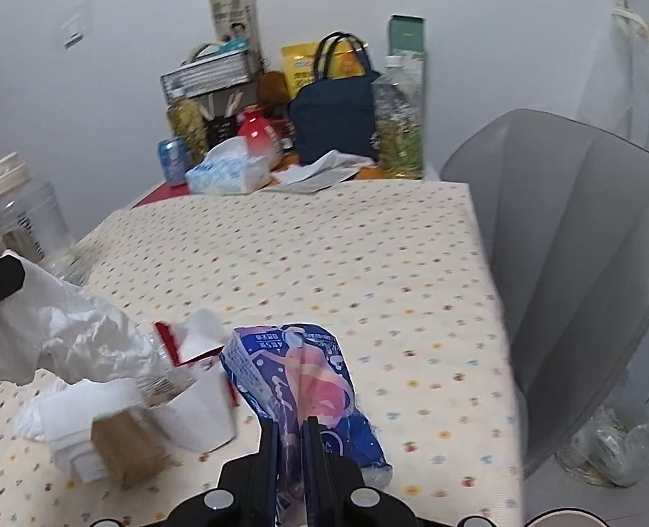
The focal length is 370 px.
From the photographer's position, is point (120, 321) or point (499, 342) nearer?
point (120, 321)

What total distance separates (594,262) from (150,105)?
4.070ft

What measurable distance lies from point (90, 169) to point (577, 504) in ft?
6.499

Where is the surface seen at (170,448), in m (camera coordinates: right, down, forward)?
(-0.112, 0.132, 0.227)

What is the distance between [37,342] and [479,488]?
26.8cm

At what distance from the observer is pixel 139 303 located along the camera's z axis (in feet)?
1.308

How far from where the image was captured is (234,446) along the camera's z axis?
0.745ft

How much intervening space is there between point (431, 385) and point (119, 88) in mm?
1285

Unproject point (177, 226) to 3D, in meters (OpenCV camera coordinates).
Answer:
(-0.240, -0.067, 0.579)

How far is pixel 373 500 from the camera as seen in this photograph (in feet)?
0.220

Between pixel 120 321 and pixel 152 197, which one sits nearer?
pixel 120 321

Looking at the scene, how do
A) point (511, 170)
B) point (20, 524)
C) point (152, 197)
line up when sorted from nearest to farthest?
point (20, 524) → point (511, 170) → point (152, 197)

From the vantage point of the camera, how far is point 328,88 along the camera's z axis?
697 mm

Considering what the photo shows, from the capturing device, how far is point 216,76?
0.875m

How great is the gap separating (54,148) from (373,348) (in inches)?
59.38

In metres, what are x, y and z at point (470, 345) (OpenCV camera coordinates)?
(0.127, 0.066, 0.294)

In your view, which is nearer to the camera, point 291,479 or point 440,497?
point 291,479

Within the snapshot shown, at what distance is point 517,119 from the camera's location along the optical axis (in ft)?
1.944

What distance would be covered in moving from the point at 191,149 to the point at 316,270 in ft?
2.080

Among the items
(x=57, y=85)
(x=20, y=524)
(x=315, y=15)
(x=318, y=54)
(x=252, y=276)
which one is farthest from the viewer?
(x=57, y=85)

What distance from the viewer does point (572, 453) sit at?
2.544 ft

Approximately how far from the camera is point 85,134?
111.5cm

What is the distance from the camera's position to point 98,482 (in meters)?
0.198
